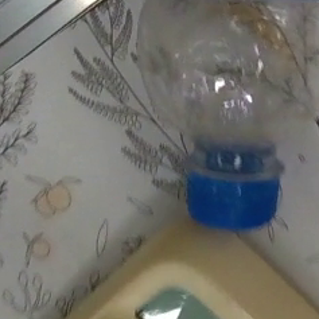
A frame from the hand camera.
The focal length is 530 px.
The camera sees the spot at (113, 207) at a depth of 193 millimetres.
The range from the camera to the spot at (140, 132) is 190 millimetres.
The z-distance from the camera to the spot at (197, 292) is 172 millimetres.
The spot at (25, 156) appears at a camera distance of 192 millimetres.
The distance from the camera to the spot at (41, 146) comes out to 191 millimetres.
